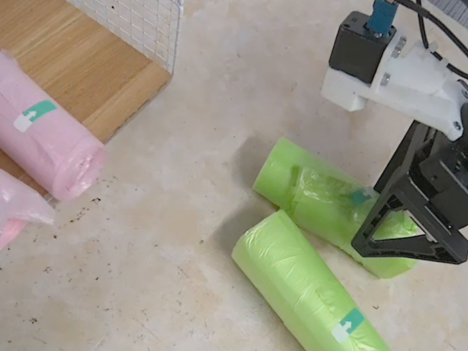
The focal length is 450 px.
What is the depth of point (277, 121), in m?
0.422
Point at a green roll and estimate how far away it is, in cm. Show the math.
Pixel: (275, 255)
Edges: (285, 325), (339, 283)
Size in the image = √((339 − 285)² + (325 − 283)²) = 68 px
Actual size ≈ 4.6 cm
Depth = focal length × actual size / size in the image = 450 × 4.6 / 68 = 30.4 cm
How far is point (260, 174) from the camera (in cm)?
35.4
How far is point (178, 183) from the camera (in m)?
0.362
